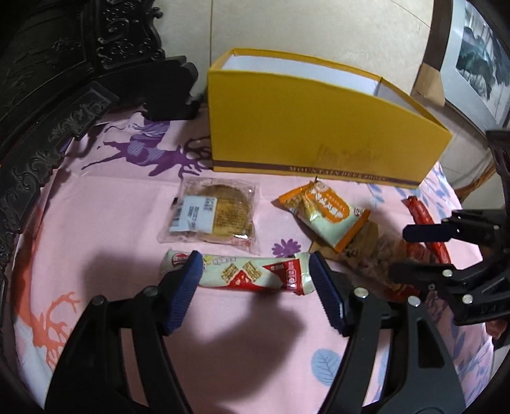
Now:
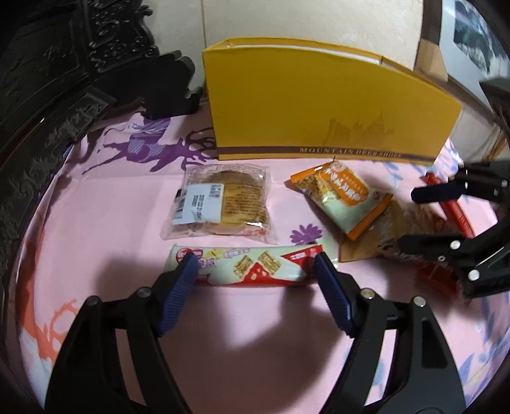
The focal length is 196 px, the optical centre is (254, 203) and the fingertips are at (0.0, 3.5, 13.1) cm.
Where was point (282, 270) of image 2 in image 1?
[262, 278]
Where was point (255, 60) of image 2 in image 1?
[256, 85]
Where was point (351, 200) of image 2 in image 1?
[335, 217]
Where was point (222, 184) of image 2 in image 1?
[215, 198]
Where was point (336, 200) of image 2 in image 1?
[321, 218]
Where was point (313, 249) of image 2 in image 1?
[291, 262]
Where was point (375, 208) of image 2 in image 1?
[355, 223]
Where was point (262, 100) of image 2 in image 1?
[258, 121]
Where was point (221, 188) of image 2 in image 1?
[214, 202]
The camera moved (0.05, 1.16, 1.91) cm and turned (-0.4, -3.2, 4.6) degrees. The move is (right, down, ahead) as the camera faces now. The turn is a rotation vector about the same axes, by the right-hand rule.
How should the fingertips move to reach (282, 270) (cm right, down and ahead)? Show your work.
In image 1: (262, 278)
Lens distortion: small
Corrected for the turn = (262, 278) rotated by (0.4, 3.2, -4.6) degrees = (279, 275)
Parallax in y = 275 - 270 = 5 px, too small to triangulate
Estimated depth: about 12.1 cm
Right of the camera: about 1.8 cm
Down from the camera: about 4.4 cm
From the fingertips = (right, down, depth) - fingertips = (1.8, 4.4, 12.1) - (0.0, 3.5, 13.1) = (1.8, 0.9, -1.0) cm
Between the fingers? yes
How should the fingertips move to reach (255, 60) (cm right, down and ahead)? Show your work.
In image 1: (256, 85)
Lens distortion: too large to triangulate
Estimated depth: about 12.7 cm
Right of the camera: about 0.1 cm
Down from the camera: about -11.4 cm
From the fingertips = (right, down, depth) - fingertips = (0.1, -11.4, 12.7) - (0.0, 3.5, 13.1) = (0.1, -14.9, -0.4) cm
Between the fingers? no
